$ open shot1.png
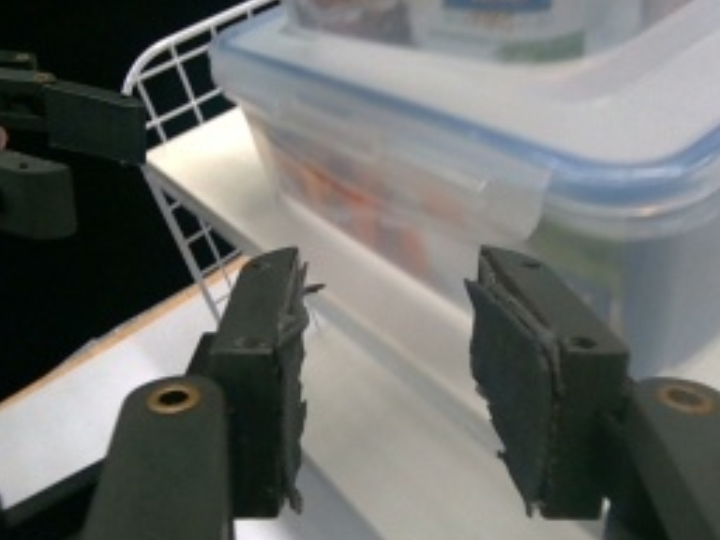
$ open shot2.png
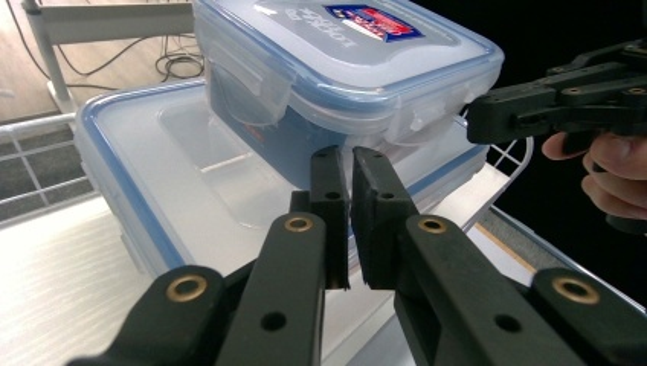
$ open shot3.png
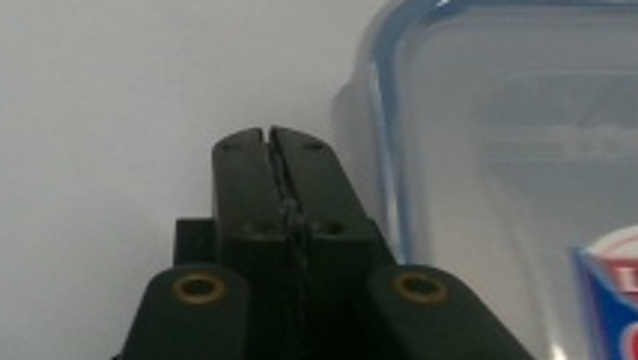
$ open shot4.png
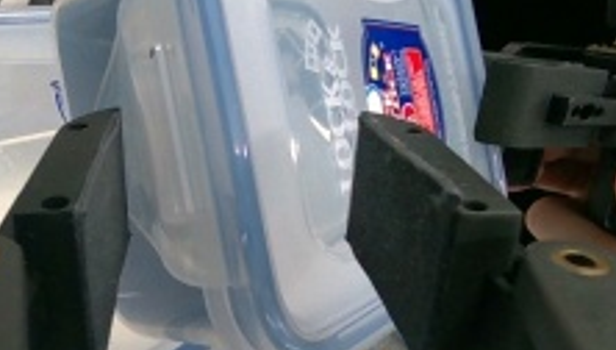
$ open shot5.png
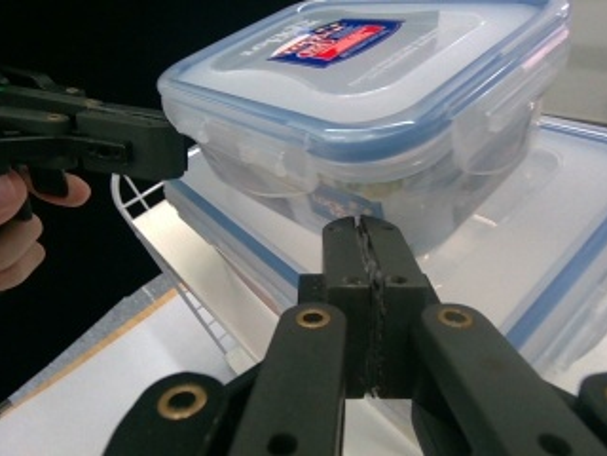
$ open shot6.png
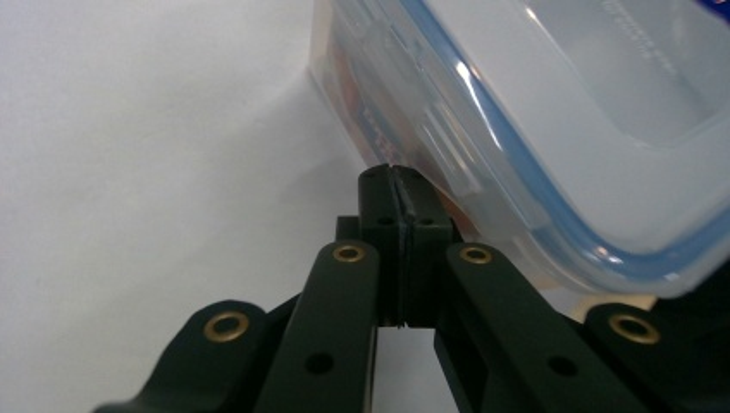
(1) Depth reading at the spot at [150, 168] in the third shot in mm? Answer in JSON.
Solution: {"estimate_mm": 153}
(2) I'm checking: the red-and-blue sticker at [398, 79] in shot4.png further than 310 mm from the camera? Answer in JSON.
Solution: {"estimate": false}
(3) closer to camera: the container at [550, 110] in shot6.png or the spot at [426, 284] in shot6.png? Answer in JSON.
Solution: {"estimate": "spot at [426, 284] in shot6.png"}
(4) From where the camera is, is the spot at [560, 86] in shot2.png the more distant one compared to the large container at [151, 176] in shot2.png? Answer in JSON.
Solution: {"estimate": true}
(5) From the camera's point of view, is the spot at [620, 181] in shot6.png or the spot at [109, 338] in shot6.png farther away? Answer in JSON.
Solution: {"estimate": "spot at [620, 181] in shot6.png"}
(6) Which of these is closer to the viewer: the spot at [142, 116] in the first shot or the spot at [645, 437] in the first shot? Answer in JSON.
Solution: {"estimate": "spot at [645, 437] in the first shot"}
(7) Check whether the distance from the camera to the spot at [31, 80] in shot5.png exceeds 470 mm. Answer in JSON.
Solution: {"estimate": false}
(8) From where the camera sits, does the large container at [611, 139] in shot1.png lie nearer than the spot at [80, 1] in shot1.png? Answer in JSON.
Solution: {"estimate": true}
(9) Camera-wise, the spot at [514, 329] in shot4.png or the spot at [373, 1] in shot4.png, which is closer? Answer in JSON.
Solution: {"estimate": "spot at [514, 329] in shot4.png"}
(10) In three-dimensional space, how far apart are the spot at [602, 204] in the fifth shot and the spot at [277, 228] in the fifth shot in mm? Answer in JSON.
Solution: {"estimate_mm": 111}
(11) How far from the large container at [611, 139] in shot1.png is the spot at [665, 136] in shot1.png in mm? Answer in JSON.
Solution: {"estimate_mm": 9}
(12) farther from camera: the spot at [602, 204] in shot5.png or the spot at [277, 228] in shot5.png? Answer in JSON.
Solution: {"estimate": "spot at [277, 228] in shot5.png"}
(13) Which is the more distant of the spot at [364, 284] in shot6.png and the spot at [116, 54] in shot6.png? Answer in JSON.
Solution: {"estimate": "spot at [116, 54] in shot6.png"}
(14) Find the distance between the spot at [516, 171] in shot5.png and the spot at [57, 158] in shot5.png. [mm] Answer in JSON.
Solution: {"estimate_mm": 177}
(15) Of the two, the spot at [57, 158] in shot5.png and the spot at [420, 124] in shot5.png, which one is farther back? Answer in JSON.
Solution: {"estimate": "spot at [57, 158] in shot5.png"}
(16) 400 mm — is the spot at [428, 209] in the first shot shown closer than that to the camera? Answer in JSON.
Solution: {"estimate": true}
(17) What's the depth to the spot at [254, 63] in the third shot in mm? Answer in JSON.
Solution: {"estimate_mm": 167}
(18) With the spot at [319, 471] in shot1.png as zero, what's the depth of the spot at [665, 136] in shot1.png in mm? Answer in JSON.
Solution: {"estimate_mm": -261}
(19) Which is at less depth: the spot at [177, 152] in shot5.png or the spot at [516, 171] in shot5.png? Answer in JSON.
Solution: {"estimate": "spot at [516, 171] in shot5.png"}
